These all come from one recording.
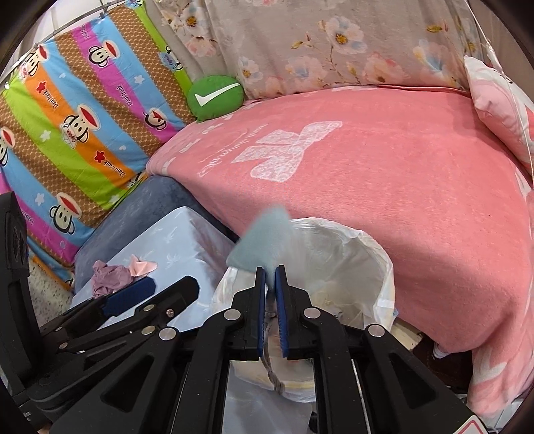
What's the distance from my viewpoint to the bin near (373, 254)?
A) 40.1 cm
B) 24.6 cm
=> B
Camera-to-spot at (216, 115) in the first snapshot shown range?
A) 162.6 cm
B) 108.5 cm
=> B
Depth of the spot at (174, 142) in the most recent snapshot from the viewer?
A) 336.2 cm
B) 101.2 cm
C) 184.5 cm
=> B
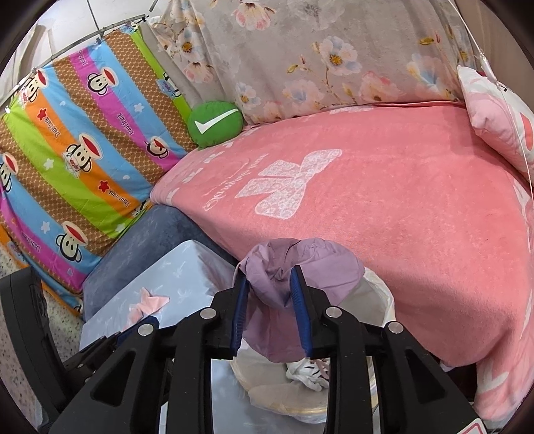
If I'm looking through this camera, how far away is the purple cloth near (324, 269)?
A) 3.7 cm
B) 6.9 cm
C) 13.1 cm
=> C
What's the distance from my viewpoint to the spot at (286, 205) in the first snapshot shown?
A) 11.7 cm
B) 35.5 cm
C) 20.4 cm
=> B
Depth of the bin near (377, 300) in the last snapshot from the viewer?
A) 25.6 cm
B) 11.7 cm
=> A
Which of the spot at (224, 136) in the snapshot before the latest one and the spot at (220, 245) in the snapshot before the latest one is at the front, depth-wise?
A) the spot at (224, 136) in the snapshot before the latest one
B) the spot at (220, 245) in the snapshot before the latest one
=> B
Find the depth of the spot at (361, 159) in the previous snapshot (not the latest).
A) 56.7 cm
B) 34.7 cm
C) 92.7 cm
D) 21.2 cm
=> B
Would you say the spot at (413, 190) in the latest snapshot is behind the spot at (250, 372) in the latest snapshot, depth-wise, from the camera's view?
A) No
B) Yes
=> B
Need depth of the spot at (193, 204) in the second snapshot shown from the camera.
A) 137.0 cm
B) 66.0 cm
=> B
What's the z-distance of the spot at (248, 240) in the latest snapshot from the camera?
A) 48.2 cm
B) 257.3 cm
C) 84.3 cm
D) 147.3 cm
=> A
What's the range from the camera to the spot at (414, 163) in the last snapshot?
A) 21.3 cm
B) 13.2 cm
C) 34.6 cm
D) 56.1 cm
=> C
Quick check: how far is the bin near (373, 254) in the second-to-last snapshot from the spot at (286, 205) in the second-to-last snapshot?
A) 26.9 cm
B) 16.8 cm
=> B
